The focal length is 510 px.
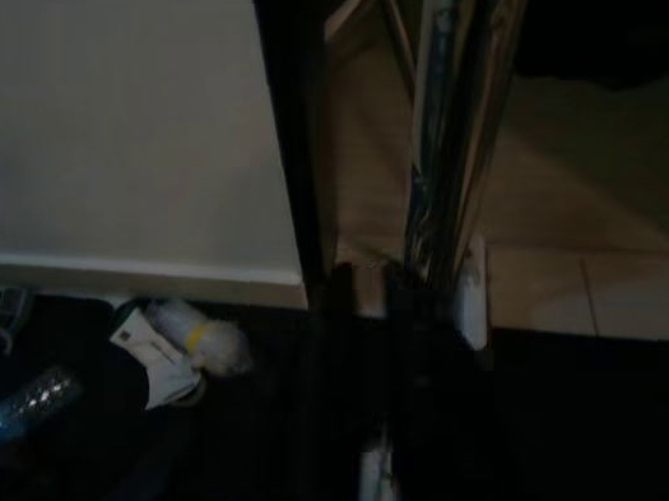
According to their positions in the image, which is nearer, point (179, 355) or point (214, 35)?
point (214, 35)

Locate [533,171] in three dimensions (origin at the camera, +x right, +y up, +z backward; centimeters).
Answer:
(37.4, 14.8, -96.7)

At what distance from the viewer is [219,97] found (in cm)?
50.6

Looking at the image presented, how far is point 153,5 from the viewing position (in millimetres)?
432

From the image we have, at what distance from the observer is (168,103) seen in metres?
0.517

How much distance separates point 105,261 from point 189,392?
233mm

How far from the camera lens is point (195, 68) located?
0.480m

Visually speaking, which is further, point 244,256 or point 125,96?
point 244,256

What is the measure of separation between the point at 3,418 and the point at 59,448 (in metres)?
0.081

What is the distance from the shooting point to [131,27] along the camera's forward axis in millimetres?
449

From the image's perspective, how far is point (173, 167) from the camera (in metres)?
0.592

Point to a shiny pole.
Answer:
[459,101]

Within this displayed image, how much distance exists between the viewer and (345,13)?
86.7 centimetres

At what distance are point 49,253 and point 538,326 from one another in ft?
2.466

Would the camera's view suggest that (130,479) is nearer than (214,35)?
No

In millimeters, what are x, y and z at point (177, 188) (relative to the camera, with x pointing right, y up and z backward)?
(-190, 75, -622)

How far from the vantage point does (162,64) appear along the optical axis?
479 millimetres

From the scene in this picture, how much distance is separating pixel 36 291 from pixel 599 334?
0.891m

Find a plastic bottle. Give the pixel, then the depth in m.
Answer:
(7, 413), 0.676 m
